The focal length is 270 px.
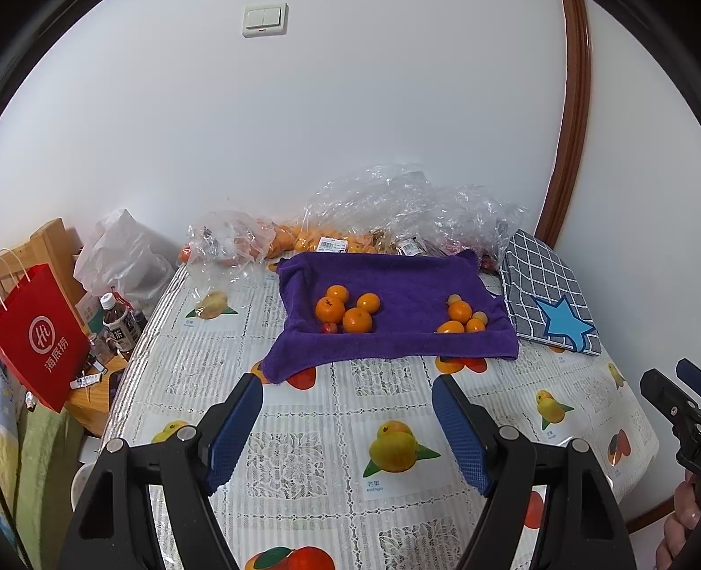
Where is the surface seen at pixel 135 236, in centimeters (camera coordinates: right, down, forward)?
(-45.1, -11.3, 43.9)

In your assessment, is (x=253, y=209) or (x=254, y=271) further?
(x=253, y=209)

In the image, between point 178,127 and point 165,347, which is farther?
point 178,127

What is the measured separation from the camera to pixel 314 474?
221 millimetres

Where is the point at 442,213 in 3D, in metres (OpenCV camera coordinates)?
(0.200, -0.158, 0.560)

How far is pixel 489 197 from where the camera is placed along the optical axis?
467 mm

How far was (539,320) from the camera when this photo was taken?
1.359ft

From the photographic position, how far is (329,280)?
0.486m

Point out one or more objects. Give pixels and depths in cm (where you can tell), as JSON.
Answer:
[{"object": "small red fruit", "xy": [330, 327], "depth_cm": 36.6}, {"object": "blue star", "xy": [566, 320], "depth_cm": 41.8}, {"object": "red paper bag", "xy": [38, 335]}, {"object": "purple towel", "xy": [396, 282], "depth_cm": 49.9}]

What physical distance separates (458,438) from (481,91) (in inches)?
27.92

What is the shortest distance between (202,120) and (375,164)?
403 millimetres

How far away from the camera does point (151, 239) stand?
0.581 metres

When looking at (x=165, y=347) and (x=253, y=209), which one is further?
(x=253, y=209)

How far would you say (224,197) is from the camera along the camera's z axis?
564 millimetres

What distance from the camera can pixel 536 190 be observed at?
634 mm

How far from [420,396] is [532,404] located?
0.177 meters

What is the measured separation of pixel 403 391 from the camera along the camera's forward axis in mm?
317

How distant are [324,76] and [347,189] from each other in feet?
0.856
